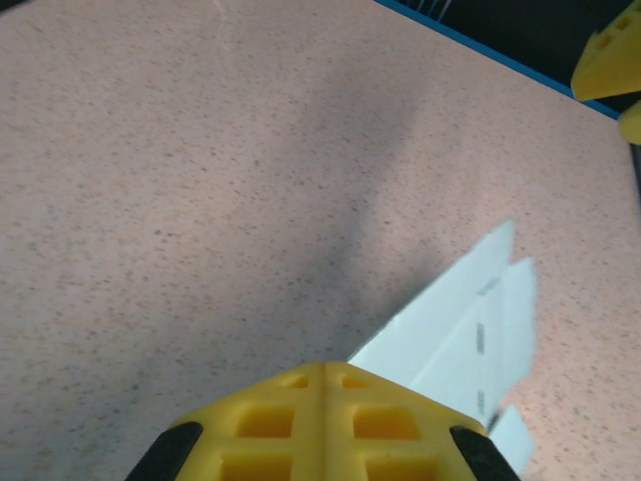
Taking pixel column 433, row 348 as the reference, how far behind it is the paper box at pixel column 463, row 319 in depth? Use a full sentence.
Behind pixel column 433, row 348, at a greater camera distance, sits the paper box at pixel column 463, row 319, by 1.0 inches.
If I'm looking through this camera, how far away is pixel column 551, row 435? Use a full sentence.
Pixel column 551, row 435 appears at a camera distance of 11.2 inches.
Say how far pixel column 595, row 388 is from the paper box at pixel column 463, row 319. Use a full sentence.
The straight-line distance between pixel column 595, row 388 and the paper box at pixel column 463, row 319 is 8.1 inches.
Which object has the greater depth, pixel column 173, row 199 or pixel column 240, row 74? Use a full sentence.
Comparing how far pixel column 173, row 199 and pixel column 240, row 74 are from the camera, the farther is pixel column 240, row 74.
what depth is pixel column 127, row 54 at
Use a full sentence.
Pixel column 127, row 54 has a depth from the camera of 15.0 inches.
What's the depth to pixel column 595, row 388? Use a full sentence.
Pixel column 595, row 388 is at a depth of 12.5 inches.
please estimate depth for pixel column 33, row 79
Use a full sentence.
The image puts pixel column 33, row 79 at a depth of 13.2 inches.
